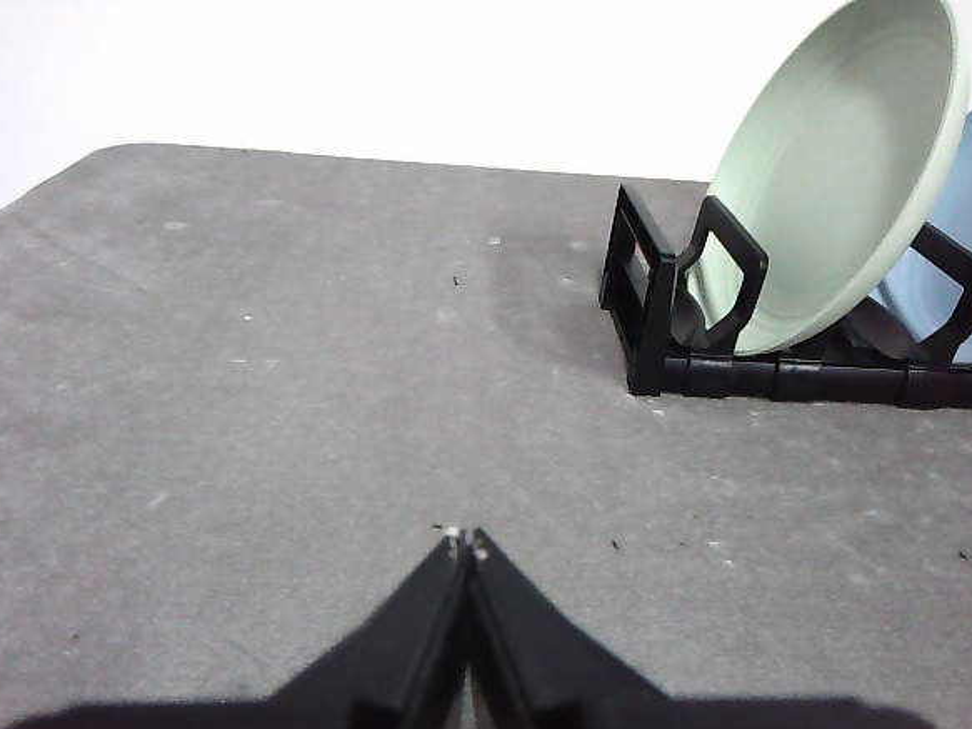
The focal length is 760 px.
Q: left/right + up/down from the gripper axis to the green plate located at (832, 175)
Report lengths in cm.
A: Right 20.1 centimeters, up 4.1 centimeters
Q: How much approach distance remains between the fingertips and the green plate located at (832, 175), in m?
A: 0.321 meters
